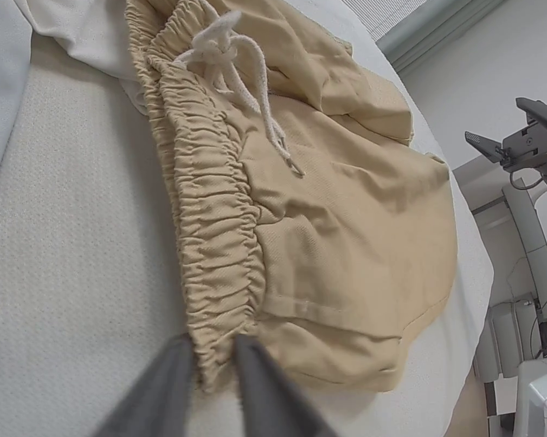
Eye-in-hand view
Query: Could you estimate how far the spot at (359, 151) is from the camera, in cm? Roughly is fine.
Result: 25cm
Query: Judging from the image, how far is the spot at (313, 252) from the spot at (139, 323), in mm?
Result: 73mm
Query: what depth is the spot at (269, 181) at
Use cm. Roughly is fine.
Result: 12cm
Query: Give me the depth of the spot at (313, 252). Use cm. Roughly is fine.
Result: 12cm
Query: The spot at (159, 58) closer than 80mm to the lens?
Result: nope
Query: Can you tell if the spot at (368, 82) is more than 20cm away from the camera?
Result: yep
